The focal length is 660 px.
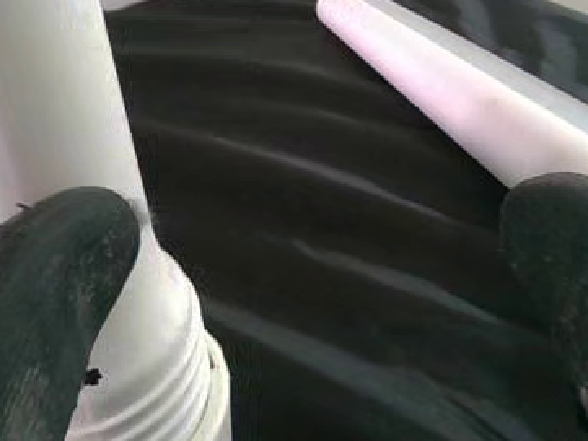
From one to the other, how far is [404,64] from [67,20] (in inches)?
10.11

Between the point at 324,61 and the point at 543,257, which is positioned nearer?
the point at 543,257

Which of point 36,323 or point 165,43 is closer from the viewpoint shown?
point 36,323

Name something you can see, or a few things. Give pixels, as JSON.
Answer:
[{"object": "loose white leg", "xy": [505, 117]}]

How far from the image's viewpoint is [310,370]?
0.208 metres

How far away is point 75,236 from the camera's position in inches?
3.29

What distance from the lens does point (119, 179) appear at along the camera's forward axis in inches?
4.41

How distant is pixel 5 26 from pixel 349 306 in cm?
16.3

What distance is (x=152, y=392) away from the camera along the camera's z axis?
127 millimetres

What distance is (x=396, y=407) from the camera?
197mm

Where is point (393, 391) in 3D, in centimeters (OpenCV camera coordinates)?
(2.9, 5.0, 20.1)

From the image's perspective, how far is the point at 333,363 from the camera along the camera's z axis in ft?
0.688

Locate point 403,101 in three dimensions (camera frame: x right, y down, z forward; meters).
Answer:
(0.058, -0.064, 0.350)

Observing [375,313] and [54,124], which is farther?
[375,313]

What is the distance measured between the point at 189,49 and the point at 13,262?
341mm

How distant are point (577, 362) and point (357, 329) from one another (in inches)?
5.48

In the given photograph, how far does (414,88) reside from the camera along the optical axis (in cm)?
32.4

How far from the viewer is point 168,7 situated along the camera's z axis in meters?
0.411
